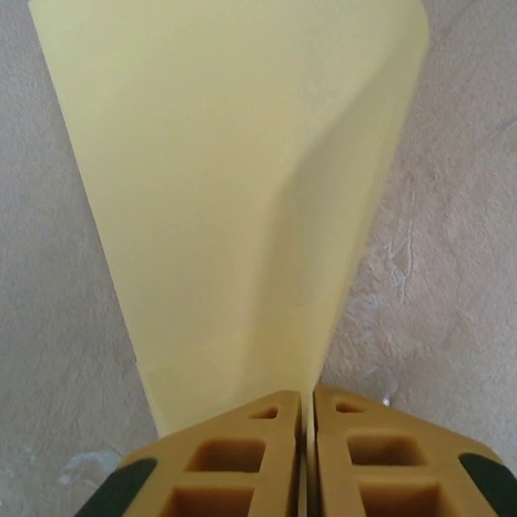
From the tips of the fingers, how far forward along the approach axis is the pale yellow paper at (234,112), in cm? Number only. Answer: 5.6
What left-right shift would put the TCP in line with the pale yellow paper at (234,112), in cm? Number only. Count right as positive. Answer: -2.0
